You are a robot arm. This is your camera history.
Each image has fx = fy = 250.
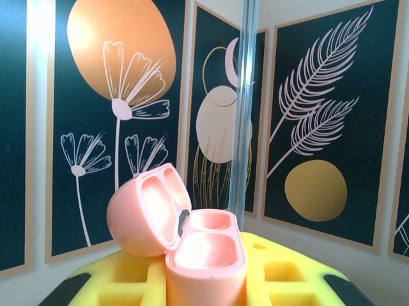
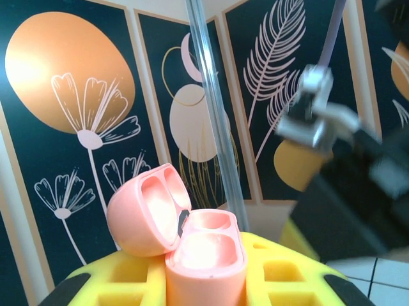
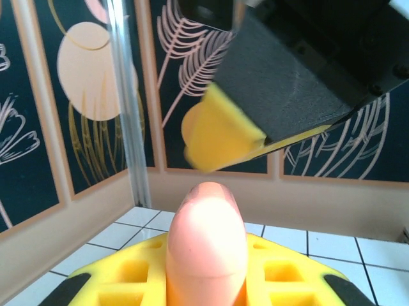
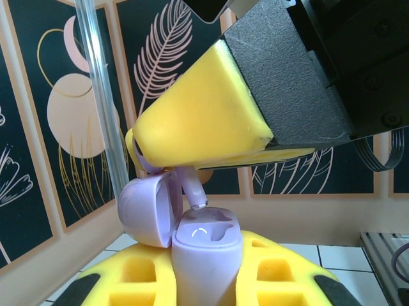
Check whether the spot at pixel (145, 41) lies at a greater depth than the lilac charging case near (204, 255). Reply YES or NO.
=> YES
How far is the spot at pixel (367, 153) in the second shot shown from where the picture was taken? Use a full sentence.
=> Relative to the camera, the spot at pixel (367, 153) in the second shot shown sits at a depth of 142 mm.
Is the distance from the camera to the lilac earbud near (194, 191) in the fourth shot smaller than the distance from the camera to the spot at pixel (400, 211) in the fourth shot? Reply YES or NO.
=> YES
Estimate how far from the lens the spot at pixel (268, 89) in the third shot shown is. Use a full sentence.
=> Measured from the camera, the spot at pixel (268, 89) in the third shot shown is 99 mm away.
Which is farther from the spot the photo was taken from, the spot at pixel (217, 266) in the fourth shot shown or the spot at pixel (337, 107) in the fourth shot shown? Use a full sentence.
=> Of the spot at pixel (217, 266) in the fourth shot shown and the spot at pixel (337, 107) in the fourth shot shown, the more remote from the camera is the spot at pixel (337, 107) in the fourth shot shown.
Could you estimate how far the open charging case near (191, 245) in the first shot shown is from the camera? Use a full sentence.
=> Relative to the camera, the open charging case near (191, 245) in the first shot shown sits at a depth of 71 mm.
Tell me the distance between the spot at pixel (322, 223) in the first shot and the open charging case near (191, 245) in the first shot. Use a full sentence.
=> Measured point to point, the spot at pixel (322, 223) in the first shot and the open charging case near (191, 245) in the first shot are 749 mm apart.
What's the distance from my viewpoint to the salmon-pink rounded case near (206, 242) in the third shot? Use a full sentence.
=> Looking through the camera, the salmon-pink rounded case near (206, 242) in the third shot is about 58 mm away.
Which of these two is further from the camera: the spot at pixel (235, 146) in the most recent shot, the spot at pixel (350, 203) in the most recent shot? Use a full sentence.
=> Comparing how far the spot at pixel (235, 146) in the most recent shot and the spot at pixel (350, 203) in the most recent shot are from the camera, the farther is the spot at pixel (350, 203) in the most recent shot.
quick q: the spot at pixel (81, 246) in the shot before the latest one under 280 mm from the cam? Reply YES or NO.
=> NO
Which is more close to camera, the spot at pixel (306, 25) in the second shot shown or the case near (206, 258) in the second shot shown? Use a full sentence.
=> Measured from the camera, the closer of the spot at pixel (306, 25) in the second shot shown and the case near (206, 258) in the second shot shown is the case near (206, 258) in the second shot shown.
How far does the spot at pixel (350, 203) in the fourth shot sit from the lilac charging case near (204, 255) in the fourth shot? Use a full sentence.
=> Between the lilac charging case near (204, 255) in the fourth shot and the spot at pixel (350, 203) in the fourth shot, the distance is 729 mm.
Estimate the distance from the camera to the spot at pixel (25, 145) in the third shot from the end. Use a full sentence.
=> Relative to the camera, the spot at pixel (25, 145) in the third shot from the end sits at a depth of 456 mm.
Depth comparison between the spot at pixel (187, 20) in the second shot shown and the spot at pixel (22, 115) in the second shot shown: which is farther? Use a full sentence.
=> Between the spot at pixel (187, 20) in the second shot shown and the spot at pixel (22, 115) in the second shot shown, the greater distance from the camera belongs to the spot at pixel (187, 20) in the second shot shown.
